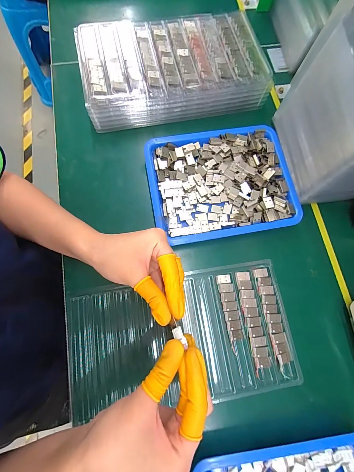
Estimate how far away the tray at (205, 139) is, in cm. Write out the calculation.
Edges: (150, 197), (289, 172)
Physical span ≈ 22.0 cm
Span in pixels = √((289 − 150)² + (197 − 172)²) = 141 px
Focal length ≈ 220 px
Depth = focal length × physical span / span in pixels = 220 × 22.0 / 141 = 34.3 cm
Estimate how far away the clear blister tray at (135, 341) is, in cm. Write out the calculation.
Edges: (69, 359), (289, 325)
Physical span ≈ 29.9 cm
Span in pixels = √((289 − 69)² + (359 − 325)²) = 223 px
Depth = focal length × physical span / span in pixels = 220 × 29.9 / 223 = 29.5 cm
